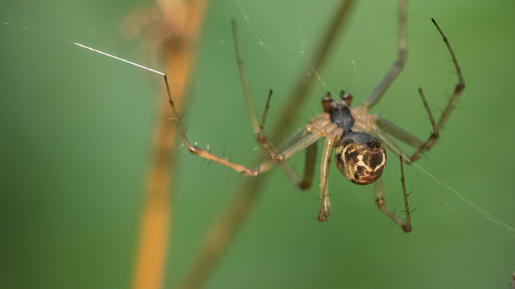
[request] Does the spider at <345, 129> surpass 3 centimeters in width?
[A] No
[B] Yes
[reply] [A]
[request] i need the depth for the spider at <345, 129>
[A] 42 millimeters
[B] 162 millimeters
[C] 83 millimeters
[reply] [A]
